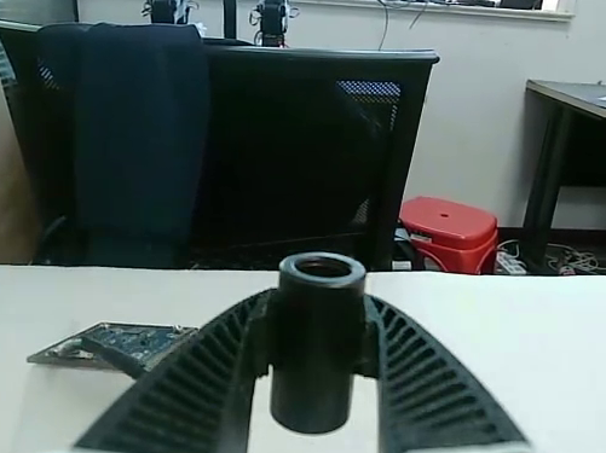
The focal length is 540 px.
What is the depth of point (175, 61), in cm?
59.6
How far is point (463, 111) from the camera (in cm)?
255.1
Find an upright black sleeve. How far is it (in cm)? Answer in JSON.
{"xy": [317, 352], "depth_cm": 12.6}
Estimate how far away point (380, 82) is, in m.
0.709
